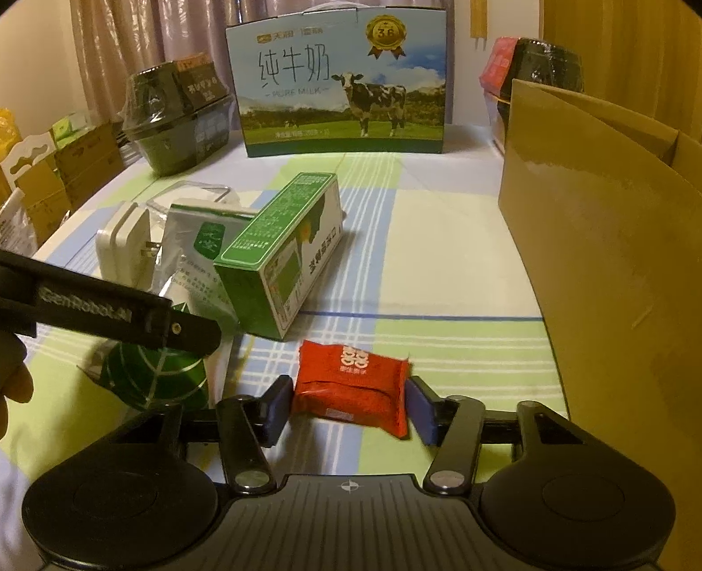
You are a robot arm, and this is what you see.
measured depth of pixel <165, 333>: 11.1 cm
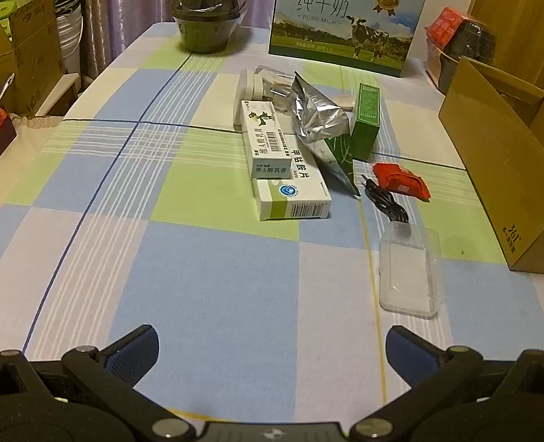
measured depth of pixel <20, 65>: 83.6 cm
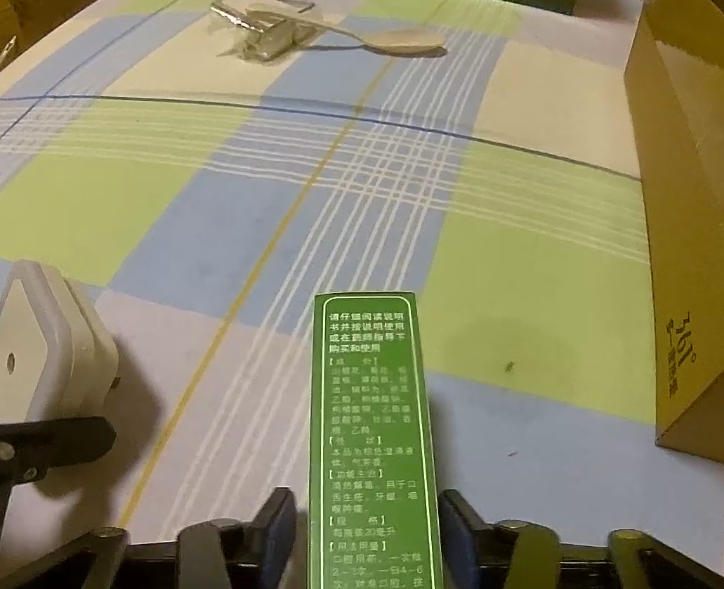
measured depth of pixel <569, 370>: 20.6 cm
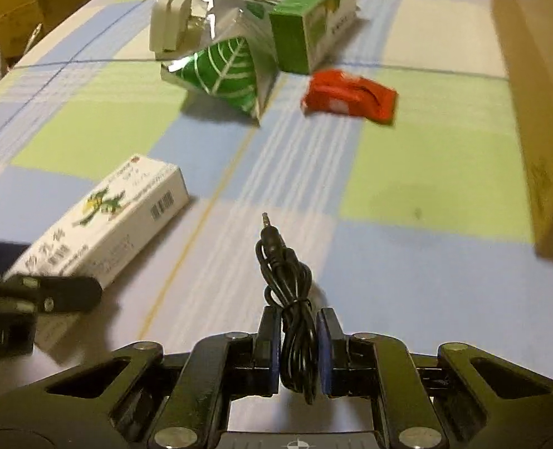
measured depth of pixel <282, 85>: 32.5 cm
